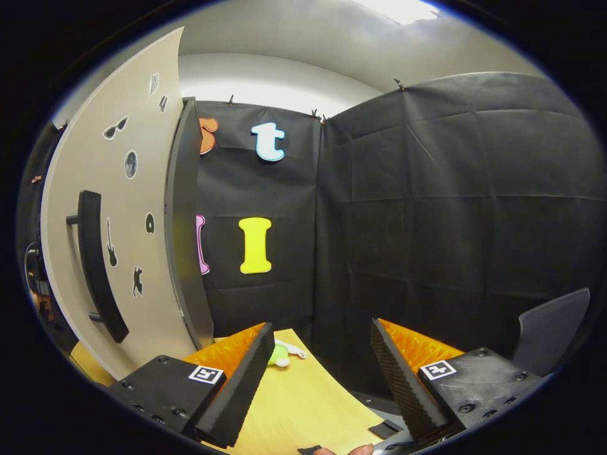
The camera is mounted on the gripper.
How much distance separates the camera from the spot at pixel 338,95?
129.5 centimeters.
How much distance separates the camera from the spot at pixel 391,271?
73.1 centimeters.
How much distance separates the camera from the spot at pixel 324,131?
111.7 centimeters.
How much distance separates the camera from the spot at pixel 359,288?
86.4 centimeters.
